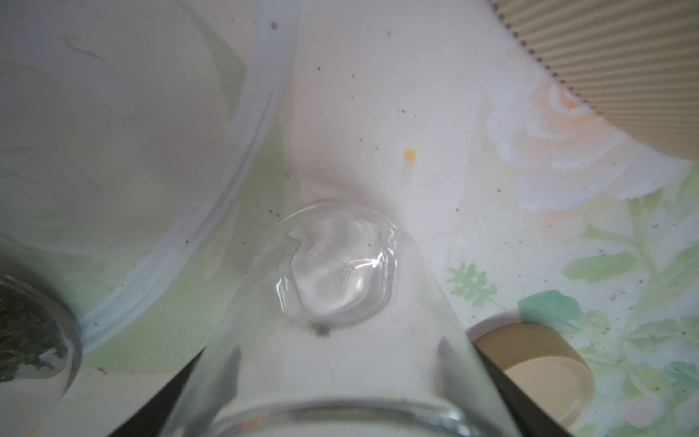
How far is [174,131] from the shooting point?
4.33 inches

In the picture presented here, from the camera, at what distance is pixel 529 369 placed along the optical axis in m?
0.150

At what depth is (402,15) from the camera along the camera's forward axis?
3.98 inches

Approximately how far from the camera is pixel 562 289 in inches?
5.92

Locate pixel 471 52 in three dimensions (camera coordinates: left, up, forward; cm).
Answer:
(-5.6, 6.5, 10.7)

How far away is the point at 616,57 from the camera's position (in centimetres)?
8.1

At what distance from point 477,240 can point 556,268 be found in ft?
0.183

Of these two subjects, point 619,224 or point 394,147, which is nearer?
point 394,147

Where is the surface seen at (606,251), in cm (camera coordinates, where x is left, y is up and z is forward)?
(-15.5, -2.2, 14.4)

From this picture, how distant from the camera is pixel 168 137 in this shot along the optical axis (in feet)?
0.363

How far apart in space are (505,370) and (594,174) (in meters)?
0.112

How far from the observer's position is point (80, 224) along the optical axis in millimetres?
121

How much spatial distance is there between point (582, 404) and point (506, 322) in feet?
0.238

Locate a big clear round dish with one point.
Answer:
[114,132]

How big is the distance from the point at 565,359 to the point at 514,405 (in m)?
0.123

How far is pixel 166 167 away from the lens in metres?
0.115

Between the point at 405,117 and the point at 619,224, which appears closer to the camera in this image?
the point at 405,117

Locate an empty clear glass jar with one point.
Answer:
(336, 287)
